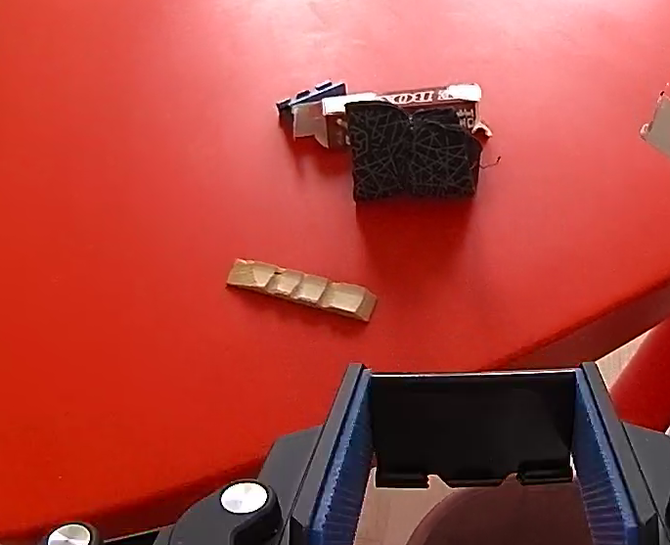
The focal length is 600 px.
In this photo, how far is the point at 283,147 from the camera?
28.6cm

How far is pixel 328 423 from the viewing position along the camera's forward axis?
102mm

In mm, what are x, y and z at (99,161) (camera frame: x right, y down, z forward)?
(-123, -54, 290)

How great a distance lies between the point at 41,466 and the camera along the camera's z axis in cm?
19.6

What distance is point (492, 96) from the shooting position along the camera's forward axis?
300mm

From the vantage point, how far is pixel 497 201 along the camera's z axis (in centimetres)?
25.4

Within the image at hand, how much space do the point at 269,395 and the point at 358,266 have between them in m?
0.064

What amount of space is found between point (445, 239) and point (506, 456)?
0.472ft

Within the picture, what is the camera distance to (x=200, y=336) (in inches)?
8.86

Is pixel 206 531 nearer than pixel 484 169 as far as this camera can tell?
Yes

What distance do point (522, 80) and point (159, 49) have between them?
0.730ft

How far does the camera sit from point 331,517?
0.083 metres

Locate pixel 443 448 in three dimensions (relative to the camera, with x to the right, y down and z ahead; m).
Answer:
(0.020, 0.035, 0.113)

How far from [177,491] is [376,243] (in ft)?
0.409

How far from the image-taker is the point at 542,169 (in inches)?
10.44

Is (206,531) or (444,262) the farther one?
(444,262)

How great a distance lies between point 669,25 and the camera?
345mm

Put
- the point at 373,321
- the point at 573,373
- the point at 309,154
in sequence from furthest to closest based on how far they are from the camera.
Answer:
the point at 309,154 → the point at 373,321 → the point at 573,373

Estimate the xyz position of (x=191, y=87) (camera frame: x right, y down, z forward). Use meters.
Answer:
(-0.084, -0.101, 0.323)

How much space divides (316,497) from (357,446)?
2.1 cm

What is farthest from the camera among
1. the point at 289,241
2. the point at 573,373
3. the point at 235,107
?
the point at 235,107

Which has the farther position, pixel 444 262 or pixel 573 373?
pixel 444 262

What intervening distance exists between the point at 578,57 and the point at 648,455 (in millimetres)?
302
